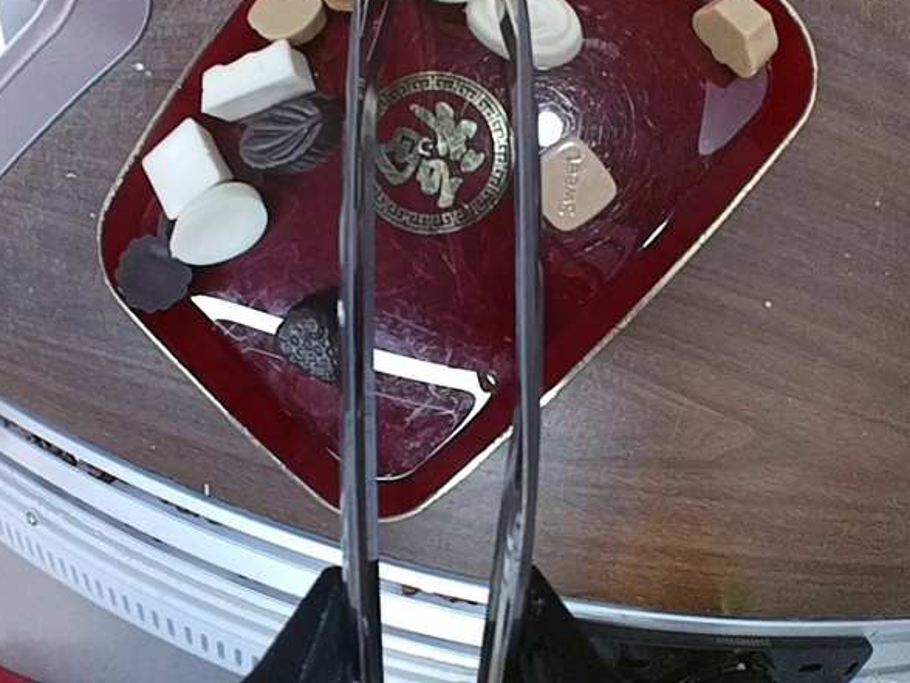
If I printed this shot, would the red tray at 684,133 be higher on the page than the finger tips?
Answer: yep
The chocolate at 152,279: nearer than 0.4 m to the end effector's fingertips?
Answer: yep
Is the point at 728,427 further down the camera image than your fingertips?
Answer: nope
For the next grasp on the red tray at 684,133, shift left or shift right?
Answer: right
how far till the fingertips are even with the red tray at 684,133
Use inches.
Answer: 4.0
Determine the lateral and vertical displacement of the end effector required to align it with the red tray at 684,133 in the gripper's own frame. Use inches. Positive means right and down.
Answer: (3.3, -3.1)
